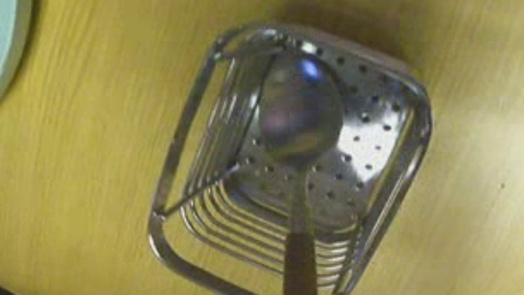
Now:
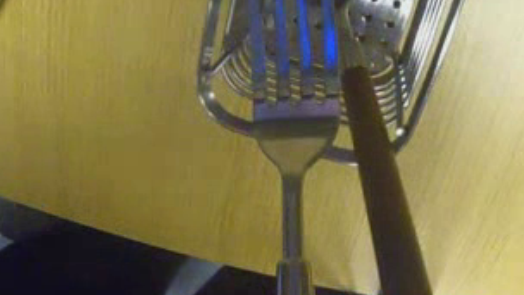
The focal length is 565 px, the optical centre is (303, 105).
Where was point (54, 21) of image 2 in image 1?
[48, 122]
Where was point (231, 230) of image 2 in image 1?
out of view
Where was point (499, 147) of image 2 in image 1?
out of view
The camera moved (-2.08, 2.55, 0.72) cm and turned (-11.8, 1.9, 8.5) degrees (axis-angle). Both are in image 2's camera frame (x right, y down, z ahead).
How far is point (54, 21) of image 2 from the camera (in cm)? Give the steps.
In image 1: (48, 122)
Lens distortion: too large to triangulate
Depth ≈ 29.6 cm
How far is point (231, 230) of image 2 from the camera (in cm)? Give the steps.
In image 1: out of view, so can't triangulate
Depth ≈ 33.5 cm
